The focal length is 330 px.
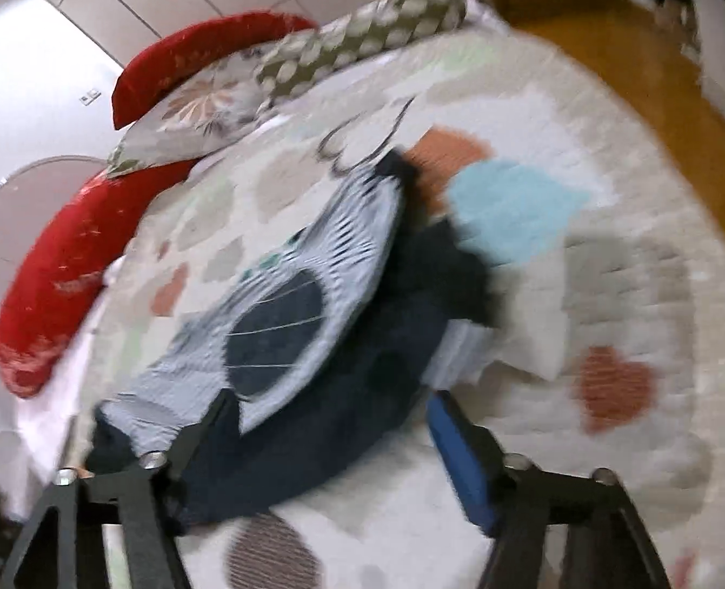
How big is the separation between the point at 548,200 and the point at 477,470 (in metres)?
0.169

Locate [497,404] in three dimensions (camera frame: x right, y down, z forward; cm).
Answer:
(6.5, 5.1, 14.3)

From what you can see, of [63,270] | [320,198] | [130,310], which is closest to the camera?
[320,198]

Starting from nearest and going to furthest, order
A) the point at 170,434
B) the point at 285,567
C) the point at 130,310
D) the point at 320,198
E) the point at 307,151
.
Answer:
the point at 285,567
the point at 170,434
the point at 320,198
the point at 307,151
the point at 130,310

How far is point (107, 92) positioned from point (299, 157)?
2.221m

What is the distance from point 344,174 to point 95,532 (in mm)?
317

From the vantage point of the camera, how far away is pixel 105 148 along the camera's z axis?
54.22 inches

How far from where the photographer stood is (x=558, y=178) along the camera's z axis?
177mm

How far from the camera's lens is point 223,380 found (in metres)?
0.233

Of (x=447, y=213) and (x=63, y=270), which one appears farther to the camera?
(x=63, y=270)

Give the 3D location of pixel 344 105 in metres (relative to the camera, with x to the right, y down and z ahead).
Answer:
(-0.020, -0.258, 0.402)

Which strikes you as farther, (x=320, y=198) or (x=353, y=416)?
(x=320, y=198)

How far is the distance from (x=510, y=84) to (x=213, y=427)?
33.9cm

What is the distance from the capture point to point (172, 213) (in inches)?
21.00

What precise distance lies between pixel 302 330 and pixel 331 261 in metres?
0.050

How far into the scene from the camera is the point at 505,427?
0.136m

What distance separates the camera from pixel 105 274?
64.0 centimetres

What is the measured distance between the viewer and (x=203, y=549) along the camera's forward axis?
0.549 ft

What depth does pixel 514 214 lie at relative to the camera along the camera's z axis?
0.184 meters

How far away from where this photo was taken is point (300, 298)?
0.228 m

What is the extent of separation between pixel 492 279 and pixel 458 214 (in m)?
0.054

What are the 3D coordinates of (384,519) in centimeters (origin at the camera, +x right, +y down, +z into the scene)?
(1.3, 11.1, 13.7)

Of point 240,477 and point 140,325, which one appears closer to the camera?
point 240,477
